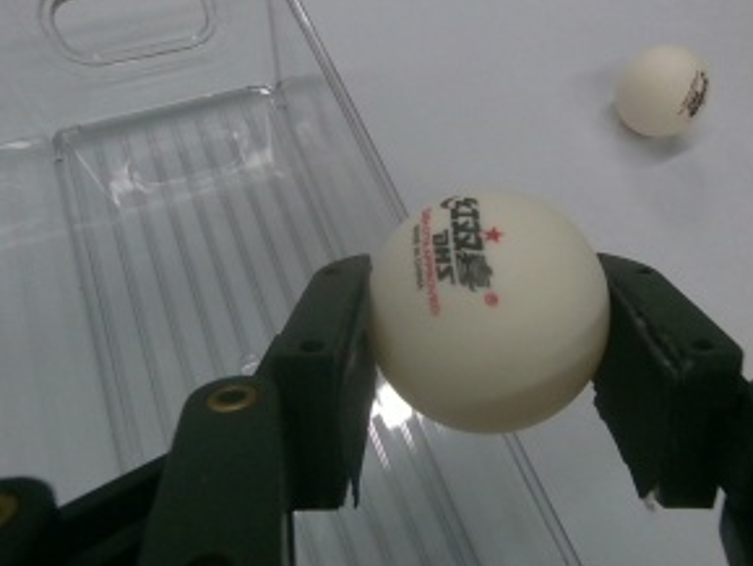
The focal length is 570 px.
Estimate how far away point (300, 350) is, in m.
0.072
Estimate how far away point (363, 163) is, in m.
0.242
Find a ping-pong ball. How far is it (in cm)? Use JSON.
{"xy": [663, 82], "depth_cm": 23.8}
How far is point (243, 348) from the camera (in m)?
0.198
